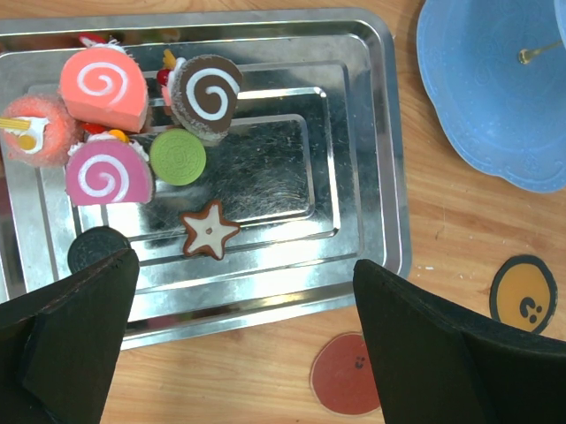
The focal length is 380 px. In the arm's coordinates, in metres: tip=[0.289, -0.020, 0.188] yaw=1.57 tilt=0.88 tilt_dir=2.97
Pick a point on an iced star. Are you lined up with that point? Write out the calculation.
Iced star: at (212, 230)
Where the gripper would land, going straight down: (206, 235)
Offset right in the picture ≈ 0.005 m
Offset up in the picture ≈ 0.005 m
Picture right, in the arm's axes = (cos(yaw), sin(yaw)) = (cos(1.57), sin(1.57)) = (0.001, 1.000)
Picture up, in the arm's axes = (-sin(yaw), cos(yaw)) = (-1.000, 0.001)
Move = offset right · picture right + offset up · picture up = 0.005 · (0.001, 1.000) + 0.005 · (-1.000, 0.001) = (-0.005, 0.005) m
Goal = tip + move = (0.289, -0.020) + (-0.005, 0.005) = (0.284, -0.015) m
Length of the move = √((-0.005)² + 0.005²) = 0.007 m
Lined up (within 0.02 m)? 0.007 < 0.02, so yes
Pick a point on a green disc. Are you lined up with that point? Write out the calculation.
Green disc: at (178, 152)
Where the gripper would land, going straight down: (206, 235)
Offset right in the picture ≈ -0.024 m
Offset up in the picture ≈ 0.066 m
Picture right, in the arm's axes = (cos(yaw), sin(yaw)) = (cos(1.57), sin(1.57)) = (0.001, 1.000)
Picture up, in the arm's axes = (-sin(yaw), cos(yaw)) = (-1.000, 0.001)
Move = offset right · picture right + offset up · picture up = -0.024 · (0.001, 1.000) + 0.066 · (-1.000, 0.001) = (-0.066, -0.024) m
Goal = tip + move = (0.289, -0.020) + (-0.066, -0.024) = (0.223, -0.044) m
Length of the move = √((-0.066)² + (-0.024)²) = 0.070 m
Lined up (within 0.02 m)? 0.070 ≥ 0.02, so no
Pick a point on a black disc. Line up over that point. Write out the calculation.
Black disc: at (100, 242)
Where the gripper would land, going straight down: (206, 235)
Offset right in the picture ≈ -0.081 m
Offset up in the picture ≈ -0.006 m
Picture right, in the arm's axes = (cos(yaw), sin(yaw)) = (cos(1.57), sin(1.57)) = (0.001, 1.000)
Picture up, in the arm's axes = (-sin(yaw), cos(yaw)) = (-1.000, 0.001)
Move = offset right · picture right + offset up · picture up = -0.081 · (0.001, 1.000) + (-0.006) · (-1.000, 0.001) = (0.006, -0.081) m
Goal = tip + move = (0.289, -0.020) + (0.006, -0.081) = (0.295, -0.101) m
Length of the move = √(0.006² + (-0.081)²) = 0.081 m
Lined up before moving (within 0.02 m)? 0.081 ≥ 0.02, so no
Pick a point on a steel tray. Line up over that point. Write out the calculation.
Steel tray: at (303, 174)
Where the gripper would land, going straight down: (206, 235)
Offset right in the picture ≈ 0.086 m
Offset up in the picture ≈ 0.054 m
Picture right, in the arm's axes = (cos(yaw), sin(yaw)) = (cos(1.57), sin(1.57)) = (0.001, 1.000)
Picture up, in the arm's axes = (-sin(yaw), cos(yaw)) = (-1.000, 0.001)
Move = offset right · picture right + offset up · picture up = 0.086 · (0.001, 1.000) + 0.054 · (-1.000, 0.001) = (-0.054, 0.086) m
Goal = tip + move = (0.289, -0.020) + (-0.054, 0.086) = (0.235, 0.066) m
Length of the move = √((-0.054)² + 0.086²) = 0.102 m
Lined up before moving (within 0.02 m)? 0.102 ≥ 0.02, so no
